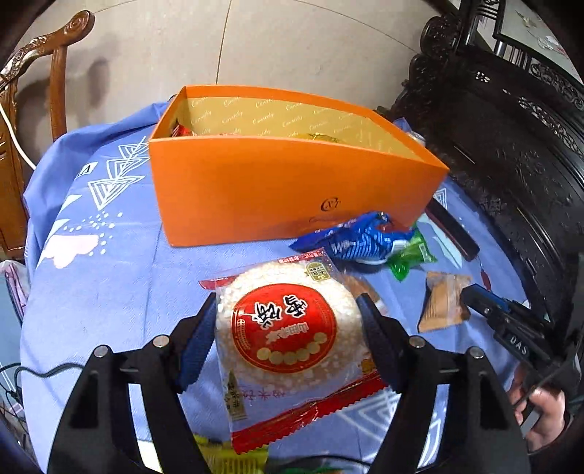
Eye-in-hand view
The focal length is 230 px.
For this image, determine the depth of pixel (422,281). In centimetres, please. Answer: About 24.9 centimetres
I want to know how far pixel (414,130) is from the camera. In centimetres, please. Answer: About 51.8 centimetres
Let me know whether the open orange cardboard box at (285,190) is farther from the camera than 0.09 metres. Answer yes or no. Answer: Yes
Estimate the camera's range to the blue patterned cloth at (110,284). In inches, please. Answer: About 6.4 inches
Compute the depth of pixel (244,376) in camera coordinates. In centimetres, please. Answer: About 7.8 centimetres
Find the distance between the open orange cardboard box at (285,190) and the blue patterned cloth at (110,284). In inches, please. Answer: About 7.5 inches
